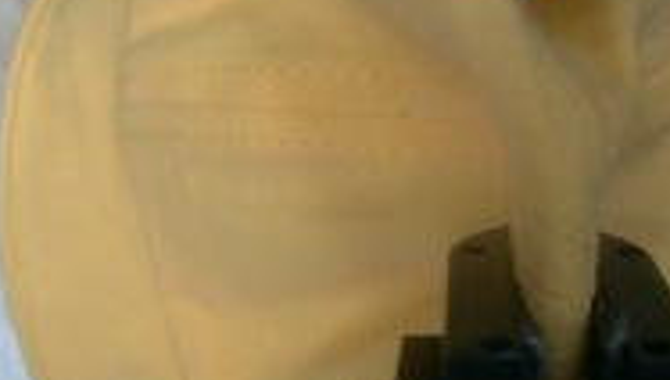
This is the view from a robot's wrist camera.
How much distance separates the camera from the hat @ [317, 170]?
5.5 inches
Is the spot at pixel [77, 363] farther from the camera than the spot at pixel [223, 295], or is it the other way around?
the spot at pixel [77, 363]
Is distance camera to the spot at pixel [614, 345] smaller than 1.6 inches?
no
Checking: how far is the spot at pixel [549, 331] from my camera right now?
3.4 inches
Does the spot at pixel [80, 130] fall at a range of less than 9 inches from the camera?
yes
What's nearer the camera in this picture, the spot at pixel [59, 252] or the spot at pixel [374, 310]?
the spot at pixel [374, 310]
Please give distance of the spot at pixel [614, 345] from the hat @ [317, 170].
2.9 inches
